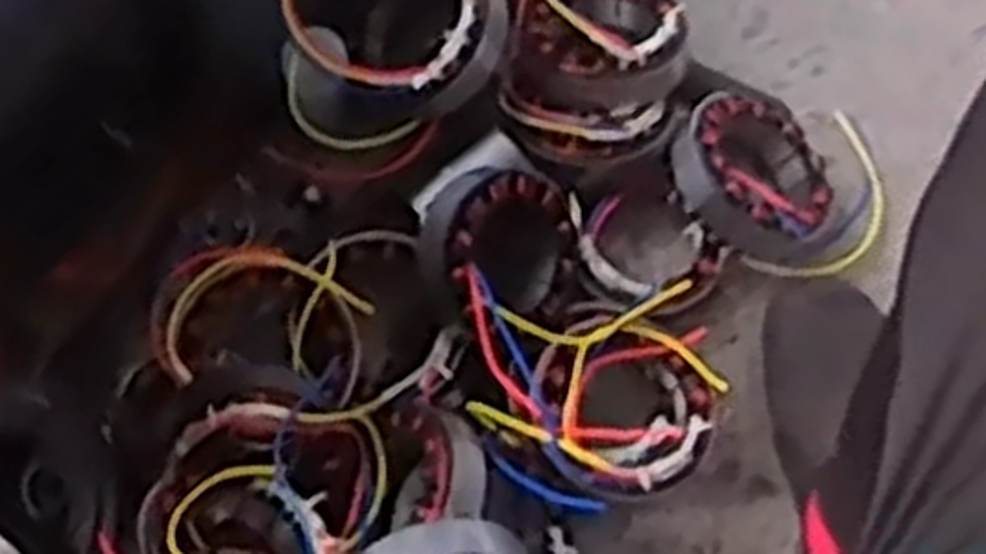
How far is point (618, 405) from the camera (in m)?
0.86
